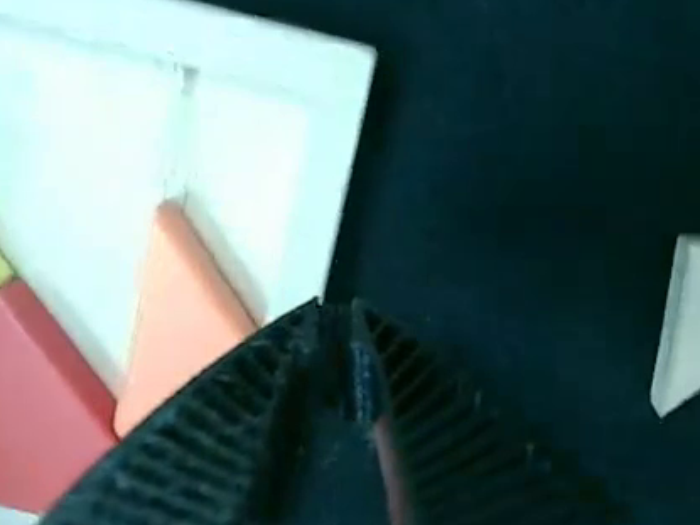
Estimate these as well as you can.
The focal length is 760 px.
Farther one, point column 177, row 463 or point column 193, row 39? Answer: Point column 193, row 39.
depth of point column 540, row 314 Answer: 15.5 centimetres, roughly.
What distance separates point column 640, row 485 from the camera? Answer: It's about 16.5 centimetres away.
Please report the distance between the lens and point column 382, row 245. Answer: 15.3 centimetres.
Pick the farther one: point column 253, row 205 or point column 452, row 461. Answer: Point column 253, row 205 is farther.
